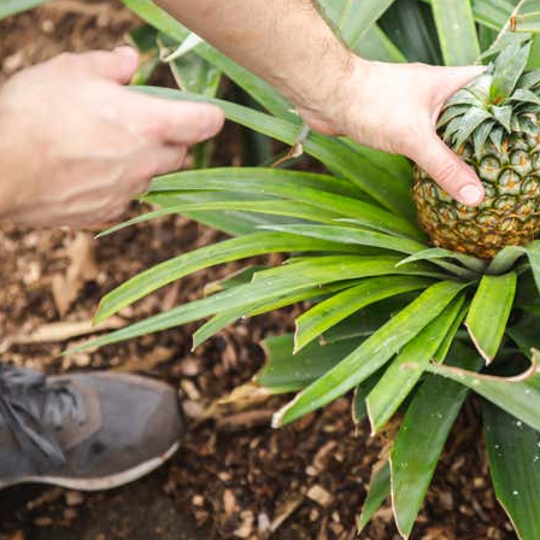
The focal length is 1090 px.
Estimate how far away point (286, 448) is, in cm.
114.8
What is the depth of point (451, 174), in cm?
85.0
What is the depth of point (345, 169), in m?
0.962
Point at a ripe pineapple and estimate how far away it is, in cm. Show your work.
Location: (497, 160)
Edge pixels: (473, 254), (523, 47)
Size in the image = sqrt((523 - 473)^2 + (254 - 47)^2) = 213 px
True size: about 17.3 cm
Distance from the camera = focal length * true size / size in the image = 1090 * 17.3 / 213 = 88.5 cm
